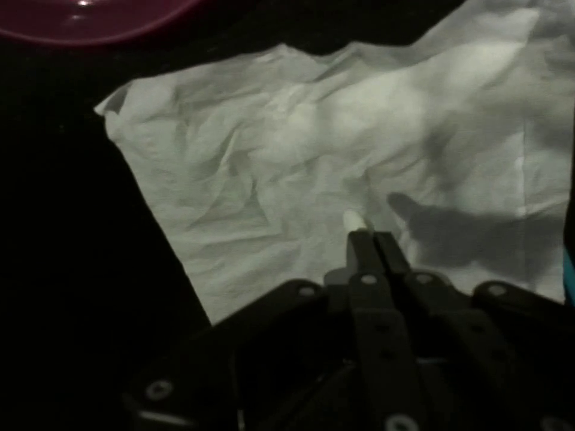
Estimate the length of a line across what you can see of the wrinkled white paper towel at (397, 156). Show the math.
Actual size ≈ 20.2 cm
Opposite edges: (135, 174), (570, 145)
Size in pixels = √((570 - 135)² + (174 - 145)²) = 436 px
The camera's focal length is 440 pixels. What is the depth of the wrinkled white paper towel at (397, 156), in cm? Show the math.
Distance from the camera = focal length × actual size / size in pixels = 440 × 20.2 / 436 = 20.4 cm
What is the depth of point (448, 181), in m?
0.205
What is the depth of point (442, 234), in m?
0.223
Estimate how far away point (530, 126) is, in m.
0.185
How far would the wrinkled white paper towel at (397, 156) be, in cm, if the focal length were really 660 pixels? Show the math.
Distance from the camera = focal length × actual size / size in pixels = 660 × 20.2 / 436 = 30.6 cm
